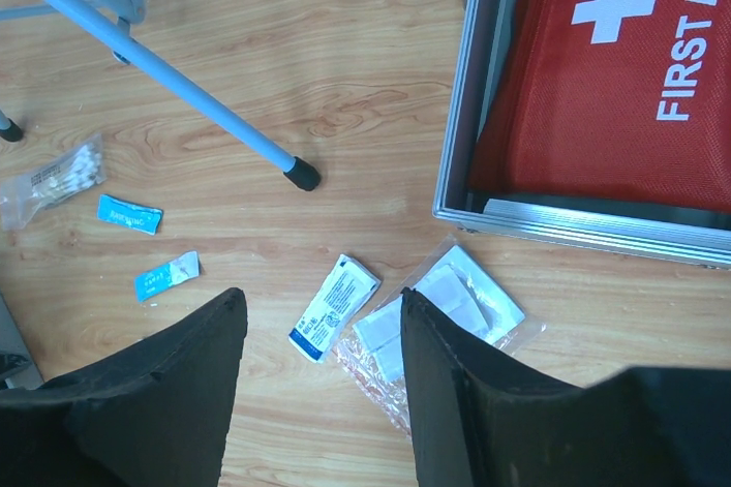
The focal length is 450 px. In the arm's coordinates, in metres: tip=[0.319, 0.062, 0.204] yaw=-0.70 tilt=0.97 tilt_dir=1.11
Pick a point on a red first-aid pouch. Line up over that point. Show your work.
Red first-aid pouch: at (625, 119)
Going straight down, the gripper lands at: (415, 282)
Offset right in the image ≈ 0.119 m
Offset up in the image ≈ 0.083 m
Image right, in the arm's axes = (cos(yaw), sin(yaw)) = (cos(-0.70), sin(-0.70)) = (0.765, -0.644)
Image up, in the arm's axes = (-sin(yaw), cos(yaw)) = (0.644, 0.765)
Move = offset right × image right + offset up × image up = 0.119 × (0.765, -0.644) + 0.083 × (0.644, 0.765) = (0.144, -0.013) m
Target = tip + move = (0.319, 0.062) + (0.144, -0.013) = (0.463, 0.049) m
Distance to move = √(0.144² + (-0.013)²) = 0.145 m
Lined up to begin with (within 0.02 m)? 0.145 ≥ 0.02, so no
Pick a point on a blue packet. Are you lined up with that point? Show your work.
Blue packet: at (119, 212)
Going straight down, the gripper lands at: (415, 282)
Offset right in the image ≈ -0.281 m
Offset up in the image ≈ 0.065 m
Image right, in the arm's axes = (cos(yaw), sin(yaw)) = (cos(-0.70), sin(-0.70)) = (0.765, -0.644)
Image up, in the arm's axes = (-sin(yaw), cos(yaw)) = (0.644, 0.765)
Move = offset right × image right + offset up × image up = -0.281 × (0.765, -0.644) + 0.065 × (0.644, 0.765) = (-0.173, 0.231) m
Target = tip + move = (0.319, 0.062) + (-0.173, 0.231) = (0.146, 0.293) m
Distance to move = √((-0.173)² + 0.231²) = 0.289 m
Lined up (within 0.02 m)? 0.289 ≥ 0.02, so no
